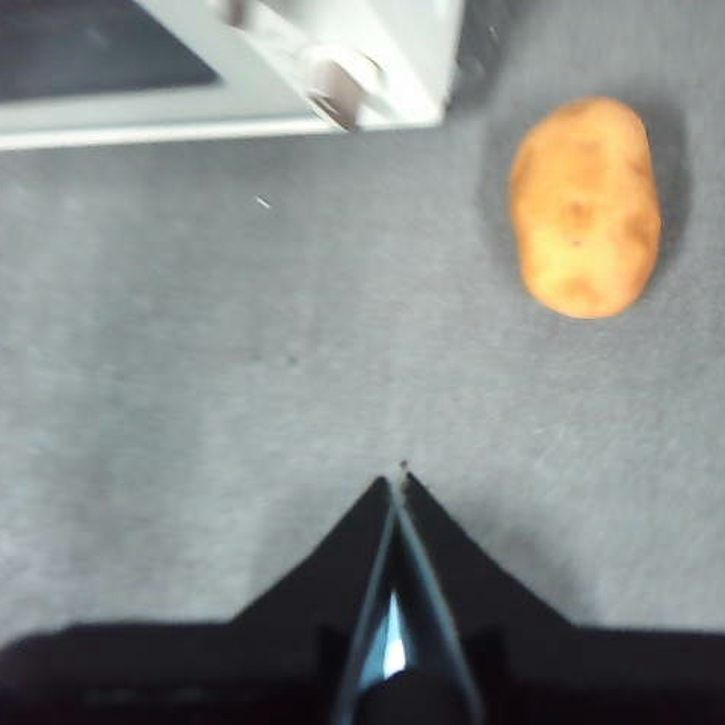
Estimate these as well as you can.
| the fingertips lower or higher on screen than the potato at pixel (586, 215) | lower |
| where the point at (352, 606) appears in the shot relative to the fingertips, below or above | below |
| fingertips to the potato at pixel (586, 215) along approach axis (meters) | 0.162 |
